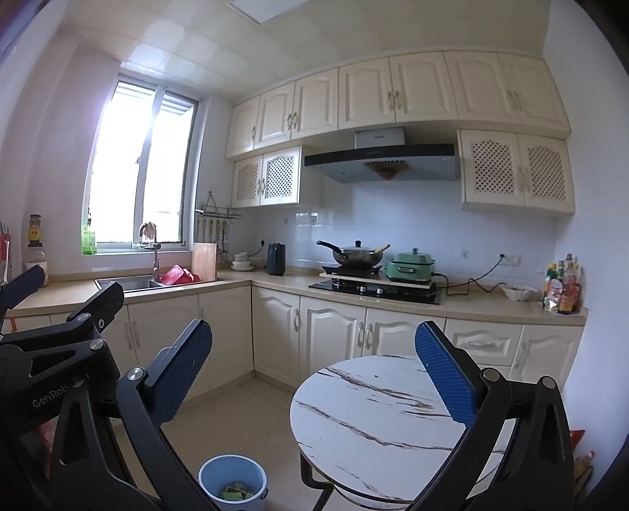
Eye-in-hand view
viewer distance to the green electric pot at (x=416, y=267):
43.8 in.
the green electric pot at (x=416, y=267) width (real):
5.6 in.
